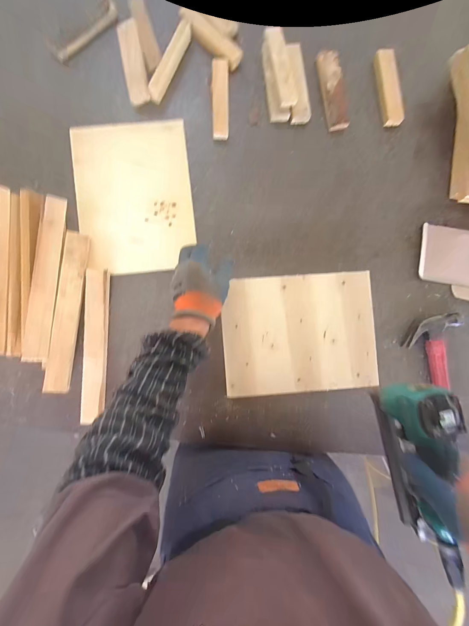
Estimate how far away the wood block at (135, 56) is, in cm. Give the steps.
Endpoints: (125, 20), (142, 105)
True span ~ 18.0 cm
Apparent span = sqrt((142 - 125)**2 + (105 - 20)**2) = 87 px
Focal length ~ 280 px
Depth = focal length * true span / apparent span = 280 * 18.0 / 87 = 57.9 cm
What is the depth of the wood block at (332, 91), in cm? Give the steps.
Endpoints: (325, 49), (339, 131)
True span ~ 17.6 cm
Apparent span = sqrt((339 - 325)**2 + (131 - 49)**2) = 83 px
Depth = focal length * true span / apparent span = 280 * 17.6 / 83 = 59.4 cm
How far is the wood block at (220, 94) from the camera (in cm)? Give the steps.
Endpoints: (220, 58), (219, 140)
True span ~ 17.2 cm
Apparent span = sqrt((220 - 219)**2 + (140 - 58)**2) = 82 px
Depth = focal length * true span / apparent span = 280 * 17.2 / 82 = 58.7 cm
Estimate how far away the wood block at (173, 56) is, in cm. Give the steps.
Endpoints: (189, 23), (151, 99)
True span ~ 17.6 cm
Apparent span = sqrt((189 - 151)**2 + (99 - 23)**2) = 85 px
Depth = focal length * true span / apparent span = 280 * 17.6 / 85 = 58.0 cm
